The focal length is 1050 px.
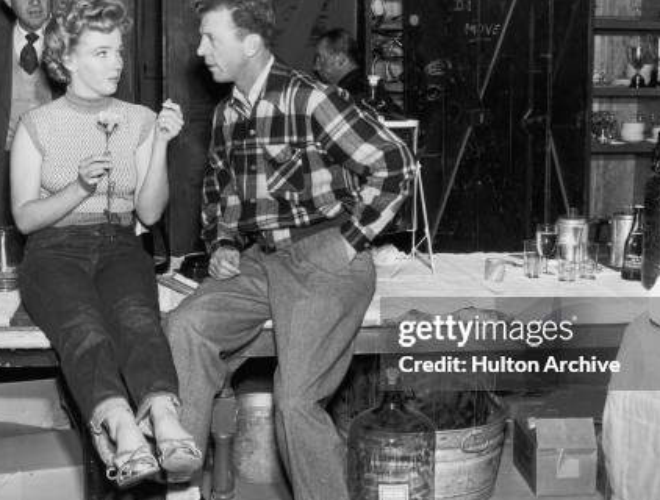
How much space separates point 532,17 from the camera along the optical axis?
24.2 feet

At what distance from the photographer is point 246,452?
3.83 metres

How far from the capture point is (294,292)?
3.09 metres

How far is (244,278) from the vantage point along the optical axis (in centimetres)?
321

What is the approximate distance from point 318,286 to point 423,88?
433cm

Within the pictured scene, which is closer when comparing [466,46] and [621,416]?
[621,416]

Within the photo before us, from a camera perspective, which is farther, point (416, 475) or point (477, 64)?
point (477, 64)

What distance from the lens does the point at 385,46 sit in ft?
23.7

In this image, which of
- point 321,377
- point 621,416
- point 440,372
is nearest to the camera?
point 621,416

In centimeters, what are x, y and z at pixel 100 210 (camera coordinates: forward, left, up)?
(323, 71, 12)

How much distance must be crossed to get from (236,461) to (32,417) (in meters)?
0.75

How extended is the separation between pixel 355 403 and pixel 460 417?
0.43 metres

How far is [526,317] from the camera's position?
3.42 m

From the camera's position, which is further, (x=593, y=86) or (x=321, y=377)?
(x=593, y=86)

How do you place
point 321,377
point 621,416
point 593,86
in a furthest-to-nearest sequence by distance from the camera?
point 593,86 → point 321,377 → point 621,416

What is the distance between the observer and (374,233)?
3.14 m

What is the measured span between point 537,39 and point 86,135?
16.0ft

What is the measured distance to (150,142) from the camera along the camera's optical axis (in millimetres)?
3319

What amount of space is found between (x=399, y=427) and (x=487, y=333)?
403mm

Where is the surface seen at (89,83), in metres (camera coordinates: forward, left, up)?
(3.20, 0.74, 0.51)

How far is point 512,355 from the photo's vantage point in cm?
395

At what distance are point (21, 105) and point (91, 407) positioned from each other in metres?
2.66

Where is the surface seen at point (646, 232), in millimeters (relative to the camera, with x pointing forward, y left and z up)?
(3486, -1038, 60)
